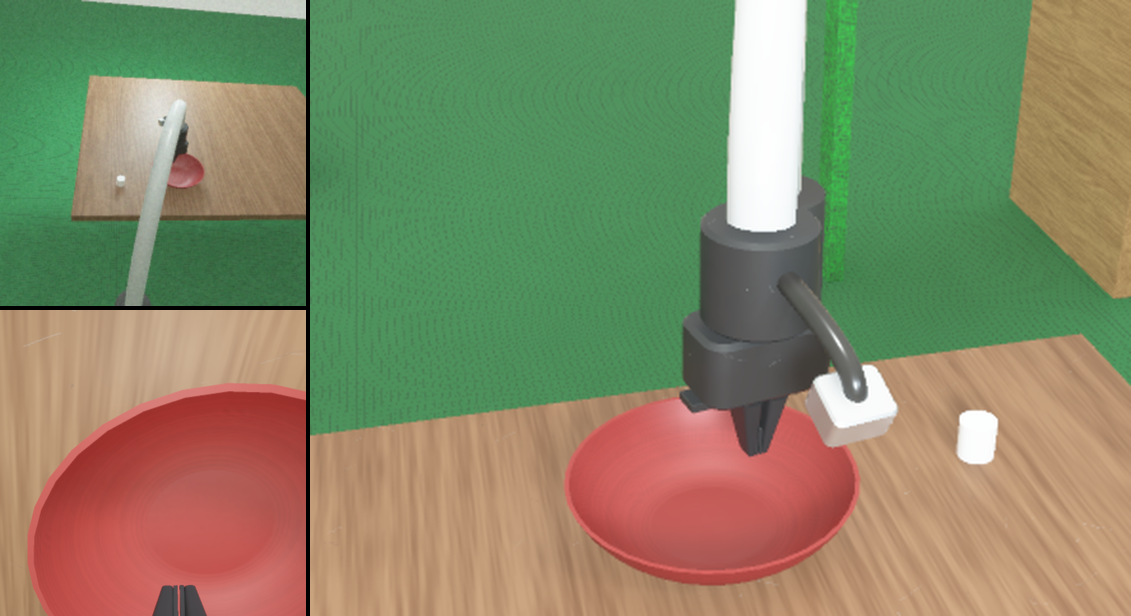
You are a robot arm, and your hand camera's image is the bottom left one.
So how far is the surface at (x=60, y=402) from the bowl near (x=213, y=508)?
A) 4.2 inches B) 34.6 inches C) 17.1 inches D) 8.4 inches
A
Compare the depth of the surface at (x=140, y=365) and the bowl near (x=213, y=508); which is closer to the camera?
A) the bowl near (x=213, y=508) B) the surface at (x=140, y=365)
B
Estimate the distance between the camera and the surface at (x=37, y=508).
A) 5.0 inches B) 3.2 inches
A
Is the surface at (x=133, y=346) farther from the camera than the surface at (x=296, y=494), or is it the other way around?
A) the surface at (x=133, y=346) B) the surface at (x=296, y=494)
B
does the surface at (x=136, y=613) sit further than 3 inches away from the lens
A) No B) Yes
B
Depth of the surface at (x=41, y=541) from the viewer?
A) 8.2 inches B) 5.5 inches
B
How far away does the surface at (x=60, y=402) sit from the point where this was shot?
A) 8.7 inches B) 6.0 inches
B
